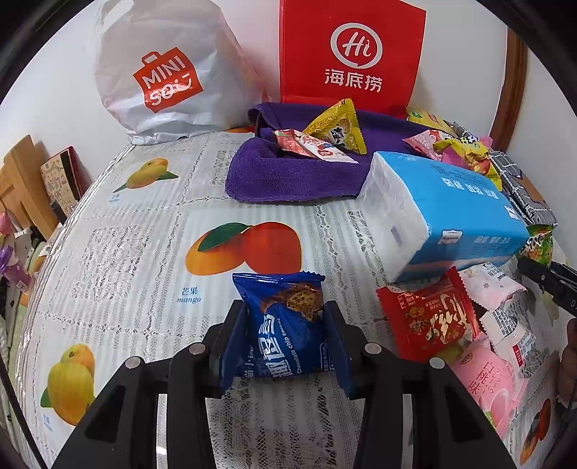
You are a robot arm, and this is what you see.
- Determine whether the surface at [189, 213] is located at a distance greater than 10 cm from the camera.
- Yes
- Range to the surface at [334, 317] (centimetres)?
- 9.2 cm
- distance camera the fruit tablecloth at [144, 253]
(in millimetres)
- 148 mm
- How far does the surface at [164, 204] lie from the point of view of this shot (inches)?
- 7.3 in
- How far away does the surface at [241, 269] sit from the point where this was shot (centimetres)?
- 14.3 cm
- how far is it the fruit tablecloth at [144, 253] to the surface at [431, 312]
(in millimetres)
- 201 mm
